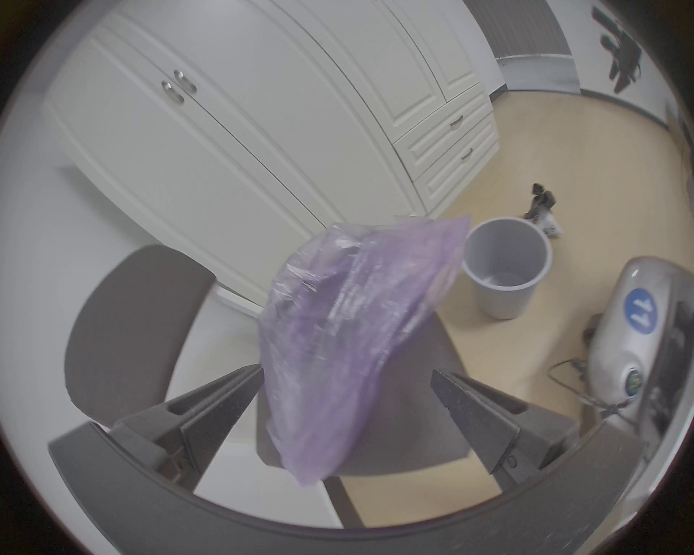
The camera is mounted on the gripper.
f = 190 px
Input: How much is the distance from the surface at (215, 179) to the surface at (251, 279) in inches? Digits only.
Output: 14.0
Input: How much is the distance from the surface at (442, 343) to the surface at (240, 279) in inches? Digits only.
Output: 25.7
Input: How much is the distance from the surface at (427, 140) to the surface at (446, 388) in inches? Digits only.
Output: 35.3
